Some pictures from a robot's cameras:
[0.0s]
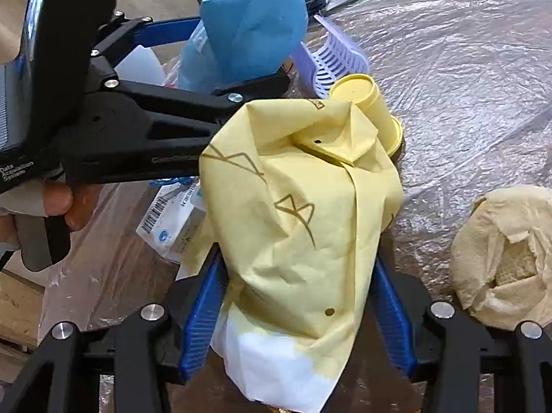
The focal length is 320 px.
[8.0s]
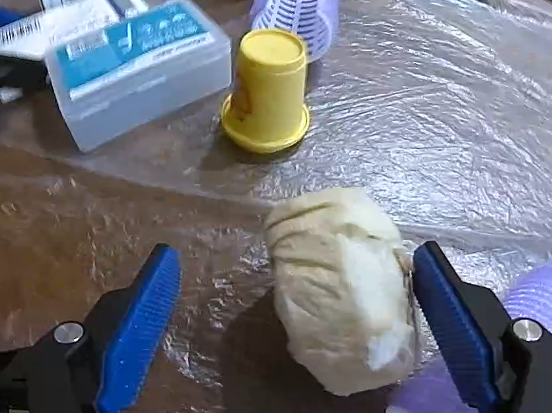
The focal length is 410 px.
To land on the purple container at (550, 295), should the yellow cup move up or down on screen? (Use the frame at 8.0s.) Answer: down
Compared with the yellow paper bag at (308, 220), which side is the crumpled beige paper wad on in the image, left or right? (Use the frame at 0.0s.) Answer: right
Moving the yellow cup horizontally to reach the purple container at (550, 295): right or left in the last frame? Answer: right
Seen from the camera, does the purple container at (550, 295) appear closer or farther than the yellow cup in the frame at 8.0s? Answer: closer
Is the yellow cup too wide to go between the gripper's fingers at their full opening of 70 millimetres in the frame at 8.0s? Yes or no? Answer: no
